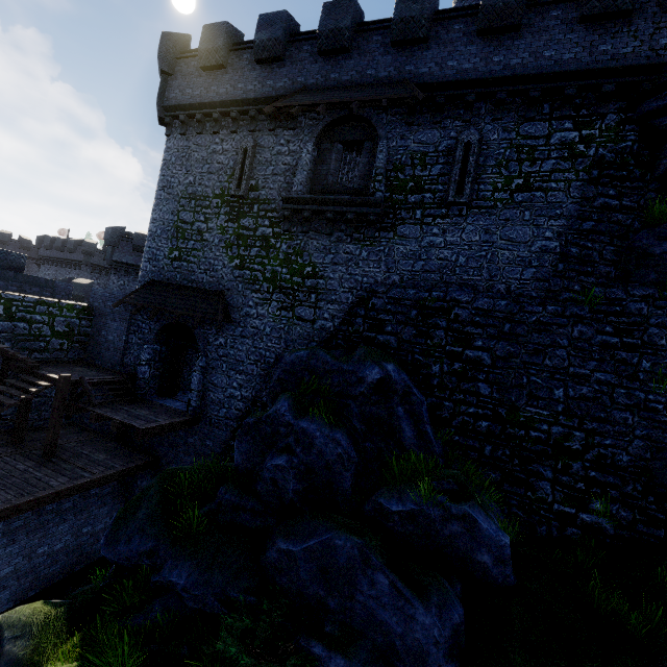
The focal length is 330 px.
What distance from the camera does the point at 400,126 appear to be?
12664mm

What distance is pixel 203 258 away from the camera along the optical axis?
15.3m

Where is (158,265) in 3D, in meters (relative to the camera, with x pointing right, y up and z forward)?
(-8.46, 3.31, 16.16)

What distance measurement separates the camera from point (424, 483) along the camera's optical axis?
7734 mm

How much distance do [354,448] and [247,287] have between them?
8.43 m

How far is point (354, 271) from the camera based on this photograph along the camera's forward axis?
1280cm

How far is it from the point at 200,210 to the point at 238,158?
9.49ft

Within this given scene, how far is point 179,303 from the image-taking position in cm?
1482

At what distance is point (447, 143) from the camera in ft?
39.5

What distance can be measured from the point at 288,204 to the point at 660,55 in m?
12.4

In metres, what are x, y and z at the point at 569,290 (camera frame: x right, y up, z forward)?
(7.25, 1.33, 10.24)

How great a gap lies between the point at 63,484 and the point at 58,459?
2243 mm

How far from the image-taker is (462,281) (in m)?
11.5

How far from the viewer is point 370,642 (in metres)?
6.21

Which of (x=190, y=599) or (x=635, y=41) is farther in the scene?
(x=635, y=41)

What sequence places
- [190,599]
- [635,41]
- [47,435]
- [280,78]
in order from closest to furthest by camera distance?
1. [190,599]
2. [635,41]
3. [47,435]
4. [280,78]

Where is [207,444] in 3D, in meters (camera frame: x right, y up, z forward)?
(-5.37, -4.75, 14.26)

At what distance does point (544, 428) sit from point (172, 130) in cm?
2027

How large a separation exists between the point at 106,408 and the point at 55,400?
5.65ft

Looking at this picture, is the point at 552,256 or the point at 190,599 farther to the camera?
the point at 552,256

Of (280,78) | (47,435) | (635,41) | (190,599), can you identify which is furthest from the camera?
(280,78)

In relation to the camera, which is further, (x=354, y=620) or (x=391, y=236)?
(x=391, y=236)

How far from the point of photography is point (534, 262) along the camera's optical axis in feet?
35.4
